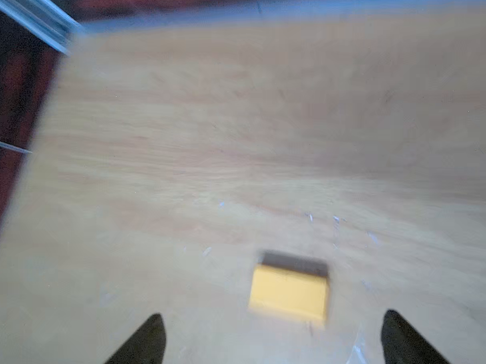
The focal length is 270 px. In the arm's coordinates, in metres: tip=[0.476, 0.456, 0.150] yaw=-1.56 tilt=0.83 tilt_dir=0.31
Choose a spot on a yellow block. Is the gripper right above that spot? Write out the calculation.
Yellow block: at (290, 293)
Going straight down, the gripper lands at: (319, 295)
Offset right in the picture ≈ -0.023 m
Offset up in the picture ≈ 0.000 m
Picture right, in the arm's axes = (cos(yaw), sin(yaw)) = (cos(-1.56), sin(-1.56)) = (0.011, -1.000)
Picture up, in the arm's axes = (-sin(yaw), cos(yaw)) = (1.000, 0.011)
Move = offset right * picture right + offset up * picture up = -0.023 * (0.011, -1.000) + 0.000 * (1.000, 0.011) = (0.000, 0.023) m
Goal = tip + move = (0.476, 0.456) + (0.000, 0.023) = (0.476, 0.479) m
Length of the move = sqrt(0.000^2 + 0.023^2) = 0.023 m
Lined up (within 0.02 m)? 0.023 >= 0.02, so no
